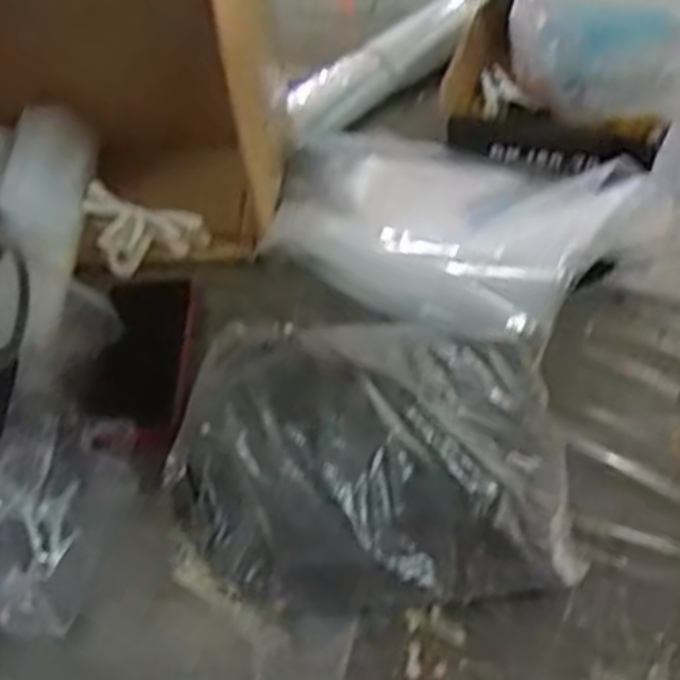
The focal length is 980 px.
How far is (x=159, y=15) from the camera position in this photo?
0.972 meters

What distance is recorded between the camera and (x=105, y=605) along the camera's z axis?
0.670 m

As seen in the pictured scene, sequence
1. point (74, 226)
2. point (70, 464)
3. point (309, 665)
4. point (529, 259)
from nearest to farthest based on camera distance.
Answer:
1. point (309, 665)
2. point (70, 464)
3. point (529, 259)
4. point (74, 226)

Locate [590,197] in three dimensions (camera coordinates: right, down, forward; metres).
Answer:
(0.193, -0.110, 0.762)

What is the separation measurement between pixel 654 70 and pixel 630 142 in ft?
0.223

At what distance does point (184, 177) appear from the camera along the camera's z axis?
1057 mm

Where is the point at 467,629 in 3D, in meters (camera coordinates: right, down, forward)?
(0.078, 0.178, 0.615)

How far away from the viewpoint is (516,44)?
0.923m

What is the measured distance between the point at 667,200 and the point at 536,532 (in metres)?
0.302

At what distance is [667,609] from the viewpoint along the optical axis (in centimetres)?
61.6

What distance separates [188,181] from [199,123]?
0.066 meters

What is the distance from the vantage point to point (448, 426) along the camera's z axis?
0.633 metres

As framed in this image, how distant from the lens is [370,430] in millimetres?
642

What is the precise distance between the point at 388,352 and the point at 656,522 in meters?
0.208

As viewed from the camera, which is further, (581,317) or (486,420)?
(581,317)

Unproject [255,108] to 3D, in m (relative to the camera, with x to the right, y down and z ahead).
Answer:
(-0.071, -0.193, 0.809)

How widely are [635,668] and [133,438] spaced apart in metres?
0.355

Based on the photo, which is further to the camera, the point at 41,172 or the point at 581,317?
the point at 41,172

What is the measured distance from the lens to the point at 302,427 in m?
0.656

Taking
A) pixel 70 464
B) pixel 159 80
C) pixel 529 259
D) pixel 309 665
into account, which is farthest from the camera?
pixel 159 80

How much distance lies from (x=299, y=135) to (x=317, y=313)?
22.8 cm

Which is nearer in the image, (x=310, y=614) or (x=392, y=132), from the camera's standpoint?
(x=310, y=614)

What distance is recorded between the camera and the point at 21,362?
2.319 feet
